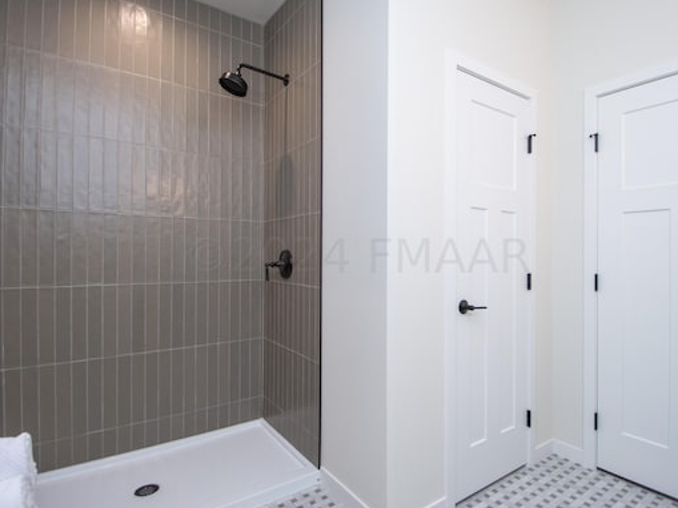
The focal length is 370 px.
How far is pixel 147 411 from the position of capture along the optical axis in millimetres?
2282

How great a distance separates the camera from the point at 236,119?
101 inches

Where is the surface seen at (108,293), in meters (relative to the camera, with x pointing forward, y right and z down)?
(2.17, -1.30, 0.22)

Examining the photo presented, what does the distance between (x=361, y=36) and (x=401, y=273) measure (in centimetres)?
109

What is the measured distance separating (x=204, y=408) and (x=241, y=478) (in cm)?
62

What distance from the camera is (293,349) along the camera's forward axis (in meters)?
2.26

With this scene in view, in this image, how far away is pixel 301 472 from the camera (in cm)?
199

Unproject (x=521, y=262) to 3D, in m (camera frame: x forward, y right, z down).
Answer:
(2.03, 1.04, 0.05)

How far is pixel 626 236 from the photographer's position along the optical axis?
1.88 m

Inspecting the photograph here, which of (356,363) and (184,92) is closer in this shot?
(356,363)

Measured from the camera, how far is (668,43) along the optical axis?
1729mm

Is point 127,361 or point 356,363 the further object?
point 127,361

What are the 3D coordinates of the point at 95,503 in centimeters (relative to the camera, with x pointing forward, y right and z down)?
(182, -115, 119)

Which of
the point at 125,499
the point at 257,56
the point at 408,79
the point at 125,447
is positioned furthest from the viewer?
the point at 257,56

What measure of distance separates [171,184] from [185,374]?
47.4 inches

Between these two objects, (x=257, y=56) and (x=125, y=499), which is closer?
(x=125, y=499)

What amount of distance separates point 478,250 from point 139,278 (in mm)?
1948

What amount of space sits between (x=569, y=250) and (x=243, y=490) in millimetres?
2226

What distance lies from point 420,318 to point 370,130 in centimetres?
86

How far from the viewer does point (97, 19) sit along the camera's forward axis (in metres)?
2.13

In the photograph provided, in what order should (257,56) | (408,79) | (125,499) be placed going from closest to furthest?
(408,79), (125,499), (257,56)

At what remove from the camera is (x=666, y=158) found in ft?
5.71

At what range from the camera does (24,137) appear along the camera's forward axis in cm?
197
